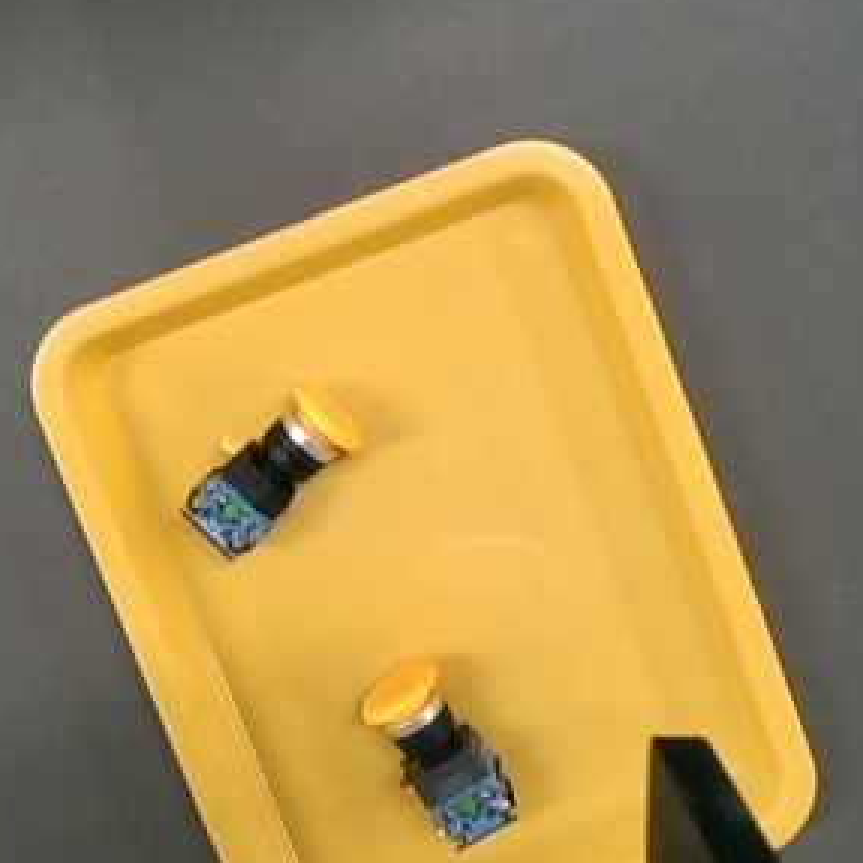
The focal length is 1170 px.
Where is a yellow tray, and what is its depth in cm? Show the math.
Position in the image: (521, 530)
Endpoints: (150, 682), (708, 468)
Size in the image = √((708 - 150)² + (682 - 468)²) = 598 px
True size ≈ 26.4 cm
Depth = focal length · true size / size in the image = 1170 · 26.4 / 598 = 51.7 cm
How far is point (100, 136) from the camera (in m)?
0.528
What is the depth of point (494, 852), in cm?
54.9
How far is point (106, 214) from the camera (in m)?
0.532
